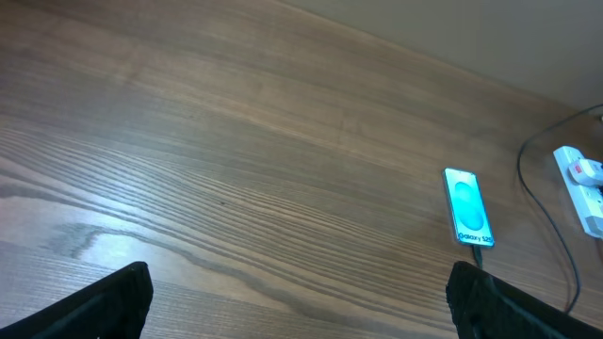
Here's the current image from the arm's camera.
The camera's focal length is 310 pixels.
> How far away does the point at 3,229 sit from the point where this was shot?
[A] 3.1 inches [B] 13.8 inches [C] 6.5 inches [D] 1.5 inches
B
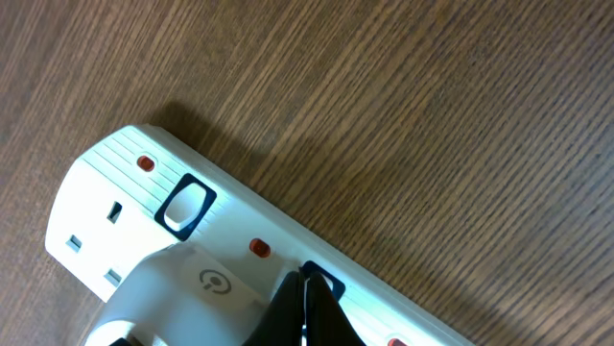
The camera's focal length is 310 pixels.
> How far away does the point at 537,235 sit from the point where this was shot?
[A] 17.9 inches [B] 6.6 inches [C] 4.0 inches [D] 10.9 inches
C
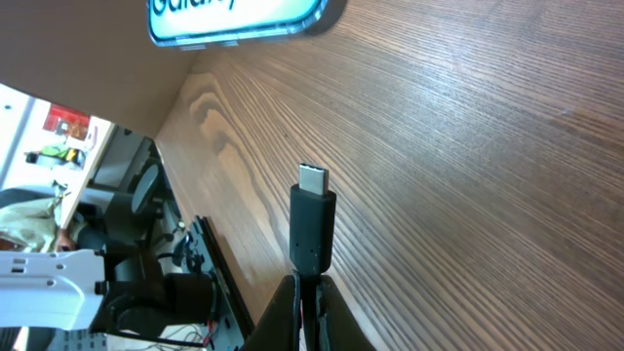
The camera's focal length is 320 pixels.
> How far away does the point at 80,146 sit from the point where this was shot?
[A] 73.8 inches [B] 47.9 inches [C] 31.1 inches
A
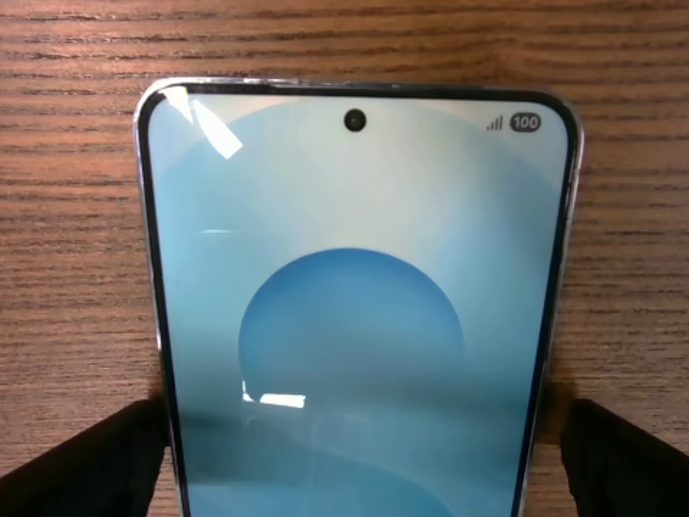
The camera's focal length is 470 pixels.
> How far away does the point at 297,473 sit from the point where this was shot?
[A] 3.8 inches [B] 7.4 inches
A
